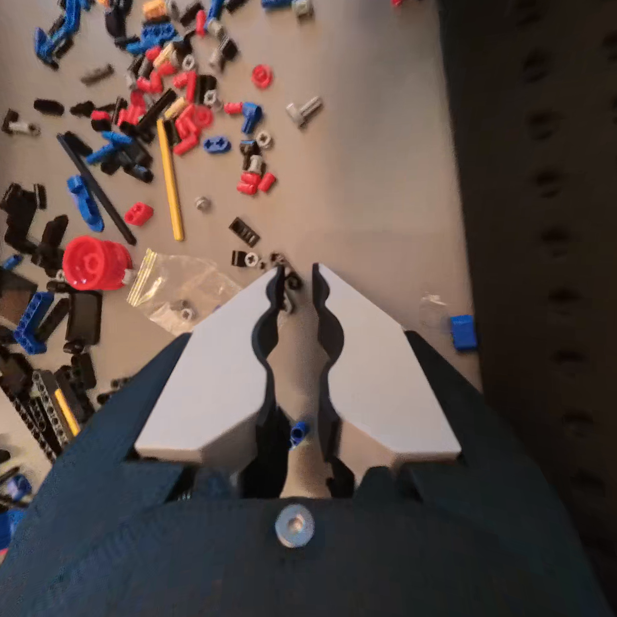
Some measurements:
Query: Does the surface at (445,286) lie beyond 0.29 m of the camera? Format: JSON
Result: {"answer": false}
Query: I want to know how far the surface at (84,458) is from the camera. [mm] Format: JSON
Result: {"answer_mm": 61}
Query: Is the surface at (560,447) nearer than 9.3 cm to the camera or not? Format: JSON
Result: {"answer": false}
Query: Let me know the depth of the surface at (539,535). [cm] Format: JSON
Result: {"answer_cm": 5.3}
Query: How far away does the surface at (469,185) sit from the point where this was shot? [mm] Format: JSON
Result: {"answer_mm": 133}
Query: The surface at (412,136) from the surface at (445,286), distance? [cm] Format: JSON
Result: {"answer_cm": 7.1}
